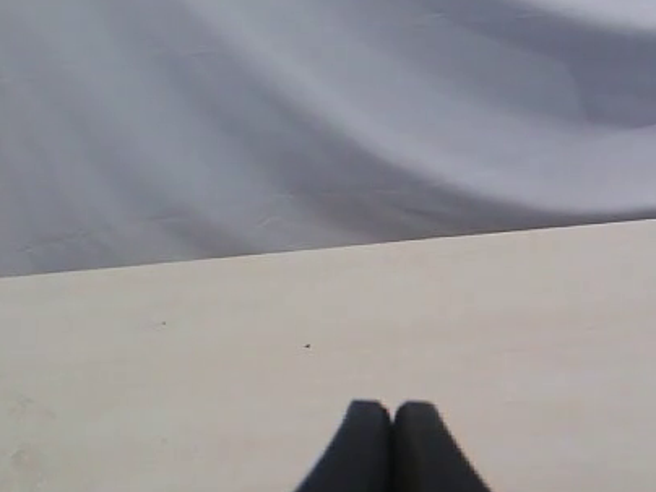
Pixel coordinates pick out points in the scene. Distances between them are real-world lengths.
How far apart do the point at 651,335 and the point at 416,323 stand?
15.3 centimetres

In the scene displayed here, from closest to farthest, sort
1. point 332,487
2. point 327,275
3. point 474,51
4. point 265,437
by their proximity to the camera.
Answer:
point 332,487 → point 265,437 → point 327,275 → point 474,51

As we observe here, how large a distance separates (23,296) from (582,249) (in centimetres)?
45.6

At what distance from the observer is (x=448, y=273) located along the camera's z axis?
613 millimetres

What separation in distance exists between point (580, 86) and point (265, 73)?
17.71 inches

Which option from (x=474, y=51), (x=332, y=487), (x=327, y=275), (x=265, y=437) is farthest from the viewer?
(x=474, y=51)

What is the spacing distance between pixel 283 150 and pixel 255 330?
0.657m

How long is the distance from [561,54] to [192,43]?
52.1cm

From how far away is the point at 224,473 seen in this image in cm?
43.3

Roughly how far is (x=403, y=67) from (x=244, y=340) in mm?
673

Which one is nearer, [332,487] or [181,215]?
[332,487]

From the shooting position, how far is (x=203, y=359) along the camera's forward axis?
54.4 cm

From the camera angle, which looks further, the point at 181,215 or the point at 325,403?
the point at 181,215

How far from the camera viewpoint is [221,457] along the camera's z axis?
0.445m

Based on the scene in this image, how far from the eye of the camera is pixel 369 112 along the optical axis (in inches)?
45.58

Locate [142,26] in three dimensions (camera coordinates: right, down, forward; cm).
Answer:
(-26.5, -31.3, 117.4)

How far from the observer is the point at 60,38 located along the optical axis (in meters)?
1.215

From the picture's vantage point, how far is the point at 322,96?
1151 mm

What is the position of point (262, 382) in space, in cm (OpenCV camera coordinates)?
(-4.2, 8.7, 50.9)

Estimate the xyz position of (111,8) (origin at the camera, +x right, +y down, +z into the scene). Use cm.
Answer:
(-30.8, -33.8, 117.5)

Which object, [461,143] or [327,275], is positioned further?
[461,143]

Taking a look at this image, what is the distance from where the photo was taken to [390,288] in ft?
1.979

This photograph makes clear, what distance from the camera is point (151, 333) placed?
587 millimetres
